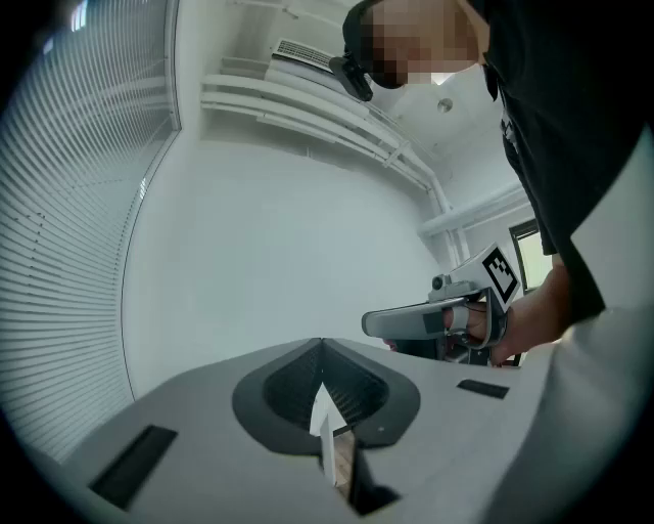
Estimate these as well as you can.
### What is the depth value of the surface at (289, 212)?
About 1.22 m

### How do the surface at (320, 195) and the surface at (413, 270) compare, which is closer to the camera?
The surface at (320, 195)

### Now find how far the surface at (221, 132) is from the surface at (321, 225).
About 1.40 m

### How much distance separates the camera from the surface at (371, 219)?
About 1.63 m

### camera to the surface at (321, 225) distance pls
About 1.32 m

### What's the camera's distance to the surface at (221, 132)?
About 1.08 m

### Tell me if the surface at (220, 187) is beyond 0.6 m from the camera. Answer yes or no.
Yes

